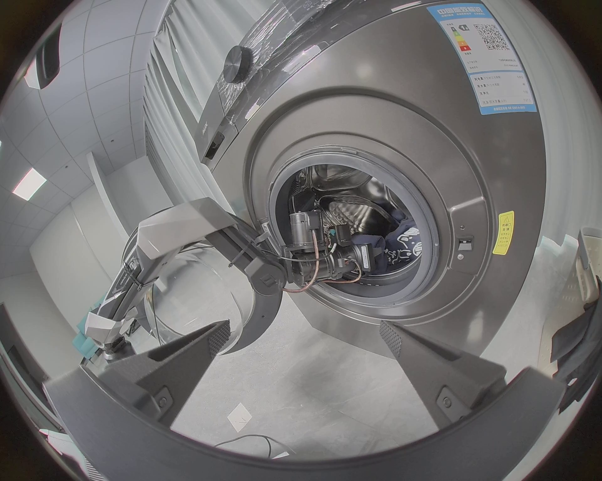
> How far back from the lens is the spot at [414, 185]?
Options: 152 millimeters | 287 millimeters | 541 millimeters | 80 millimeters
152 millimeters
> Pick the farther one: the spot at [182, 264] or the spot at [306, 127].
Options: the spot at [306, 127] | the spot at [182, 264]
the spot at [182, 264]
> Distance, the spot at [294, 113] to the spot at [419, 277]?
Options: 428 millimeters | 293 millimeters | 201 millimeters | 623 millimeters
293 millimeters
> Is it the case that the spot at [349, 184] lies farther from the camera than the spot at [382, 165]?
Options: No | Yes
Yes
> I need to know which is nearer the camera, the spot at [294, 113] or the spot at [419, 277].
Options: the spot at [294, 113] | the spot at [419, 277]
the spot at [294, 113]
